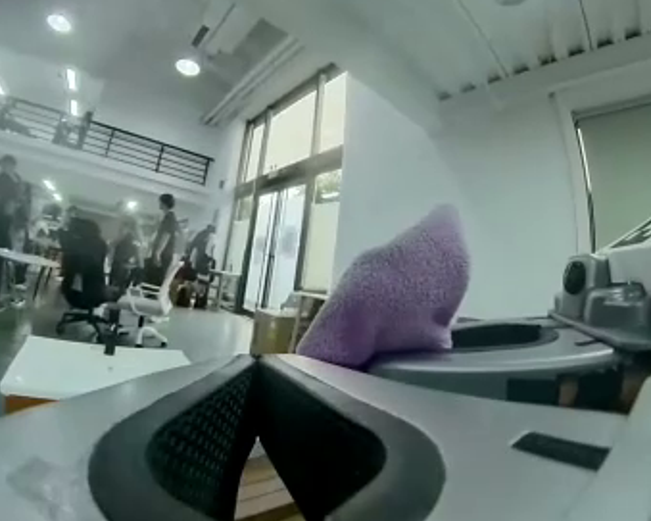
**Question:** Depth reading at point (242, 279)? Report lengths in meters. Use a full sentence.
**Answer:** As far as I can tell, point (242, 279) is 5.17 m from the camera.

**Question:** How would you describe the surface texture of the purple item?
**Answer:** The purple item has a soft, fuzzy texture.

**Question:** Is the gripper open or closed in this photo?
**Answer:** It is not possible to tell with certainty from this view whether the gripper is open or closed.

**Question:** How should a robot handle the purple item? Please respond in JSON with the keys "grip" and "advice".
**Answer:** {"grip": "gentle pinch", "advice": "Grasp a raised fold of the soft material and lift it slowly so that it does not snag on nearby edges."}

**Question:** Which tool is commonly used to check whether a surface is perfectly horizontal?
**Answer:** A spirit level

**Question:** Point (413, 97) and the cloth @ (398, 285): distance? Report lengths in meters. Use a full sentence.
**Answer:** The distance of point (413, 97) from the cloth @ (398, 285) is about 2.61 m.

